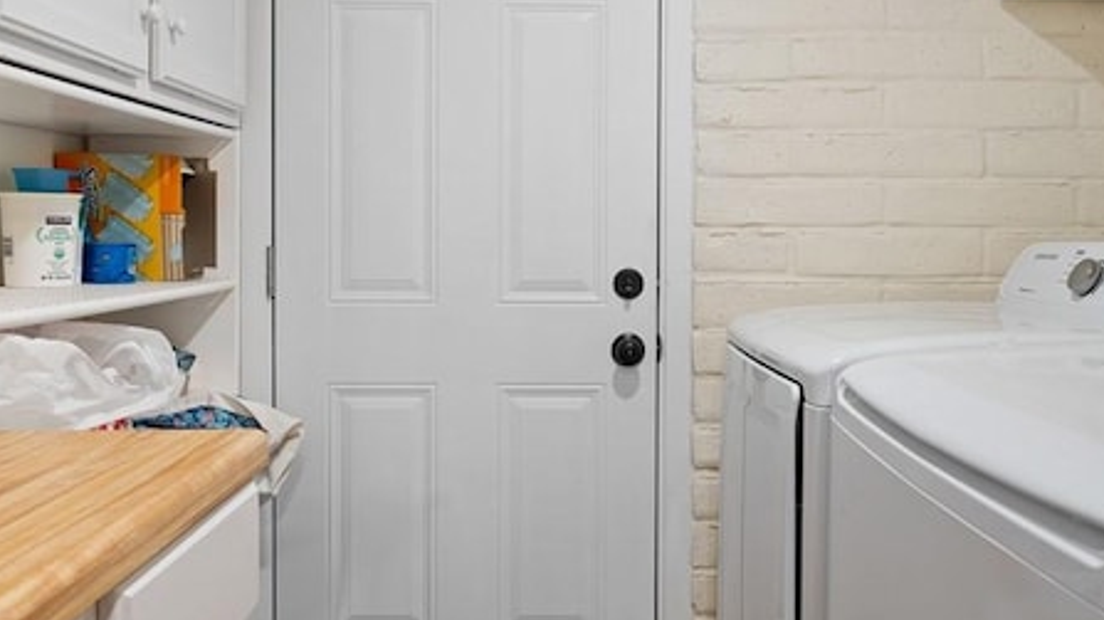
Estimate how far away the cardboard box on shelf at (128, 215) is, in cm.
186.6
